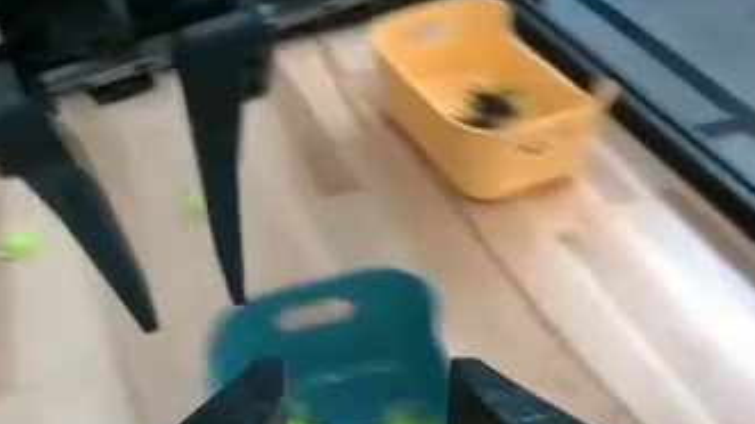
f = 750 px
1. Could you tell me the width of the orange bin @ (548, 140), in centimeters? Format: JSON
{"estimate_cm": 16.6}
